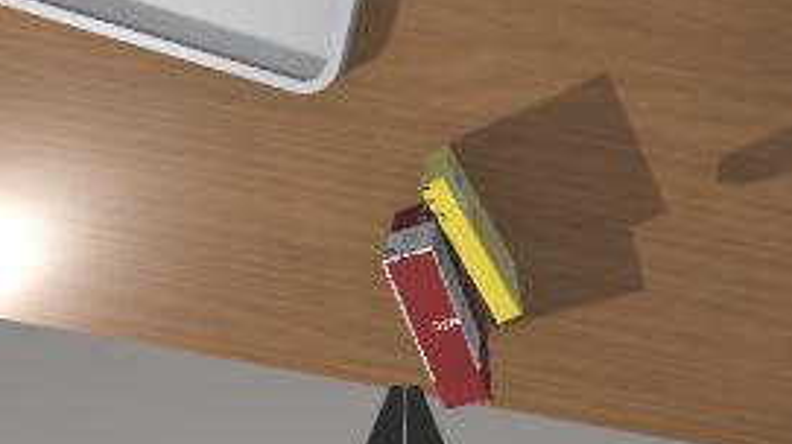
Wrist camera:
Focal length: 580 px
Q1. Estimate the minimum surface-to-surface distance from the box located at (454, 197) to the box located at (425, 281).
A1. About 0.2 in

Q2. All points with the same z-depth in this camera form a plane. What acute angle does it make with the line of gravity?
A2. About 66 degrees

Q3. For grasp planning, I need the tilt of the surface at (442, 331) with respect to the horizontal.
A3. About 1 degree

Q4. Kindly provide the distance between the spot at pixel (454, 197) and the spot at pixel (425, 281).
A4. About 1.1 in

